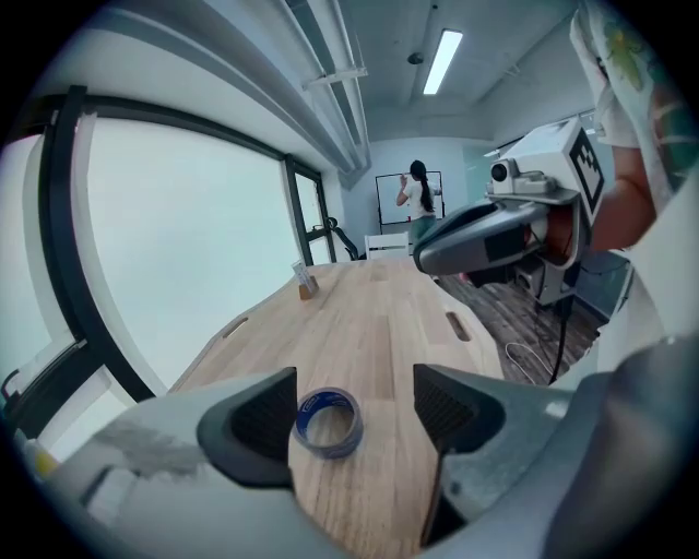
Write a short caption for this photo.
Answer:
A roll of tape sits between gripper jaws on a wooden table while a person stands near a whiteboard.
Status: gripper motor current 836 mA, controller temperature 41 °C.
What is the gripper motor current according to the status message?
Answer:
836 mA
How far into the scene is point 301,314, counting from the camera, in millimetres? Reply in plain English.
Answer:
512mm.
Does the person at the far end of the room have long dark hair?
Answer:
Yes, in a ponytail.
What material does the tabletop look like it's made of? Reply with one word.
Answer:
Wood
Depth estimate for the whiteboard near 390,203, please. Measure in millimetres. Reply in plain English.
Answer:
Close to 2623mm.
